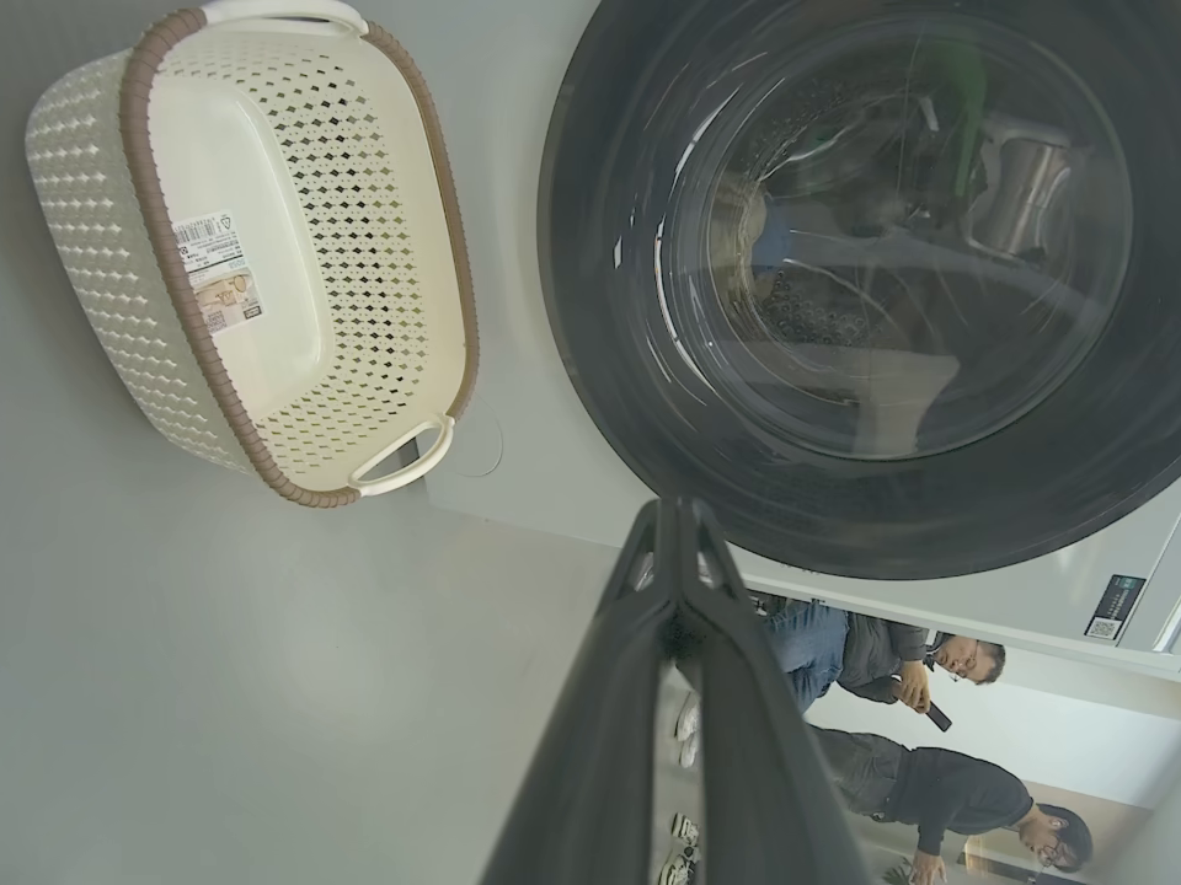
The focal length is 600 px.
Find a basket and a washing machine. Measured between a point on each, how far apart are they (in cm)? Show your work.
Basket: at (238, 161), depth ≈ 42.6 cm
Washing machine: at (971, 278), depth ≈ 42.0 cm
Gap across the image ≈ 53.4 cm
Depth gap = 42.6 - 42.0 = 0.6 cm
Distance = sqrt(gap across the image^2 + depth gap^2) = sqrt(53.4^2 + 0.6^2) = 53.4 cm
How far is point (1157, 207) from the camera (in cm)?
35.0
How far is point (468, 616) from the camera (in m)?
0.82
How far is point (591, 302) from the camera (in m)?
0.44
